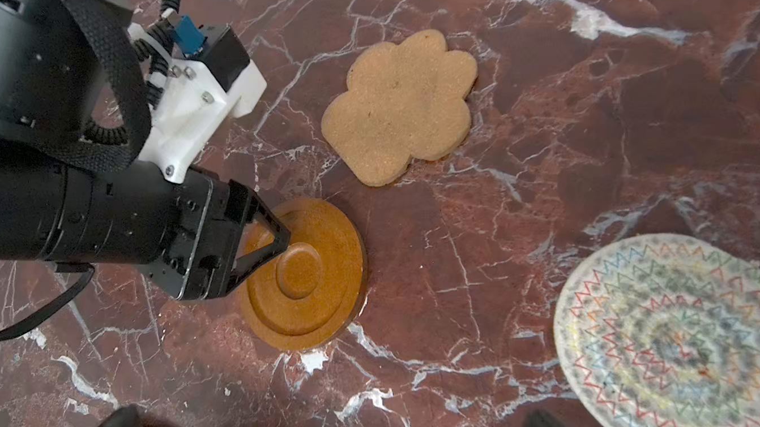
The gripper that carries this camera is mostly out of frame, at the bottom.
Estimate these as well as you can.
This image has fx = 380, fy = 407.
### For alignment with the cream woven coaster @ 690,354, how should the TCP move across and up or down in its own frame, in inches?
Shift 7.2 in right and 2.3 in down.

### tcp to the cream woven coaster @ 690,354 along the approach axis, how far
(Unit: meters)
Approximately 0.075 m.

